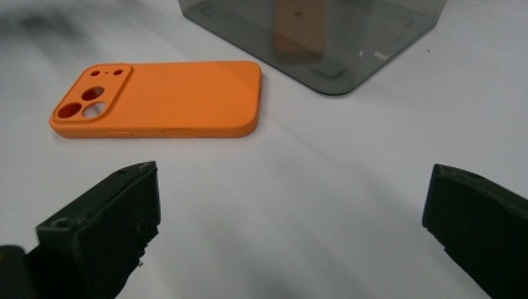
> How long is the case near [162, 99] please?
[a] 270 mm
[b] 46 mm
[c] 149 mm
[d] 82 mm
[c] 149 mm
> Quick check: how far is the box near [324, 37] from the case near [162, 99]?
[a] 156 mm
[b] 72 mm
[a] 156 mm
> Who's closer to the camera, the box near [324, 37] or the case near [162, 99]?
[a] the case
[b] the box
[a] the case
